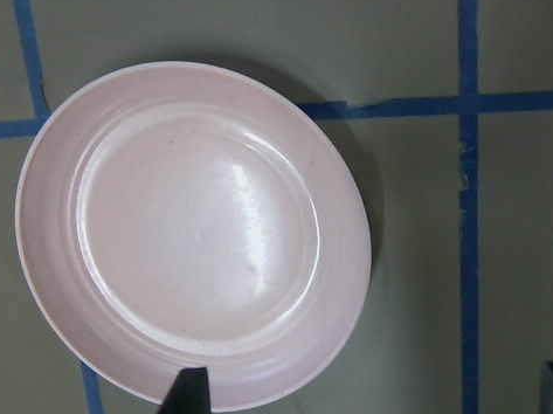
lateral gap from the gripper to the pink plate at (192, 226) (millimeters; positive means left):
95
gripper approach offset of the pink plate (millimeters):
162
